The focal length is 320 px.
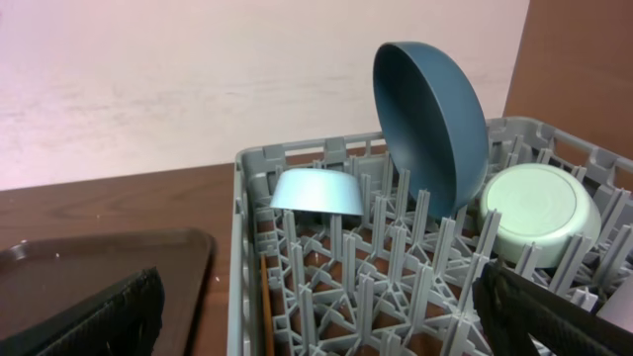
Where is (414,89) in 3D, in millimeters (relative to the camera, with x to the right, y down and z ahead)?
(126, -108, 398)

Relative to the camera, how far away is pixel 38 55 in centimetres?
49.6

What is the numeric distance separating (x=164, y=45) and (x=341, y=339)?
0.506m

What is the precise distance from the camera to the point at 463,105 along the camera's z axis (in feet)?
0.881

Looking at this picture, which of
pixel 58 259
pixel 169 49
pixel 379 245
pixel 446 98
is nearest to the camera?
pixel 446 98

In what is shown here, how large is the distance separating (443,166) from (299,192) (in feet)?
0.600

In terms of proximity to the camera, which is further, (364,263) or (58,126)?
(58,126)

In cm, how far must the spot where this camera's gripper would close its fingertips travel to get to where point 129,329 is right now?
4.9

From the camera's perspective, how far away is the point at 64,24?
483 millimetres

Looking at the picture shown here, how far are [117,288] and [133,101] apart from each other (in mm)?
569

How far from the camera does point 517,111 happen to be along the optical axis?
669mm

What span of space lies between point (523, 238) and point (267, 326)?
0.274 metres

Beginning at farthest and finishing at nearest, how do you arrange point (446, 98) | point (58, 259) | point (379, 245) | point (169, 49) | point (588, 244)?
point (169, 49)
point (58, 259)
point (379, 245)
point (588, 244)
point (446, 98)

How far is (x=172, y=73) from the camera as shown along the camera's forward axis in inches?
21.44

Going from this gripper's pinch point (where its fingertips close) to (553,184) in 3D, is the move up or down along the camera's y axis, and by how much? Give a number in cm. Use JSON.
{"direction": "up", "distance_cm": 2.6}

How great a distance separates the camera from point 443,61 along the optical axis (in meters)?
0.282

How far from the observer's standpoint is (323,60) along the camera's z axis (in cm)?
58.3

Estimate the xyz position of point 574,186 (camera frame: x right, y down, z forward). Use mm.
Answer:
(269, 10, 327)

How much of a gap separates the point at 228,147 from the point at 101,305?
1.913 ft

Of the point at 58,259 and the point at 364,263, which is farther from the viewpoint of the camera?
the point at 58,259

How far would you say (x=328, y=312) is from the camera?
317 mm

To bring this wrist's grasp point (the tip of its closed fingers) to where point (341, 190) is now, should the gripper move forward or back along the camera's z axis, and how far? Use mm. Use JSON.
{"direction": "forward", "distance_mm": 266}

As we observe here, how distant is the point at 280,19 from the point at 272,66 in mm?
79

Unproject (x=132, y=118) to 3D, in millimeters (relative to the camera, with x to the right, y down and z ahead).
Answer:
(-323, -104, 567)

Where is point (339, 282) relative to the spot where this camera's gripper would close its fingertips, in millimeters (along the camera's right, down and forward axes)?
(30, 87, 274)

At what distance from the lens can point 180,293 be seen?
371 millimetres

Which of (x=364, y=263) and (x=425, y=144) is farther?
(x=425, y=144)
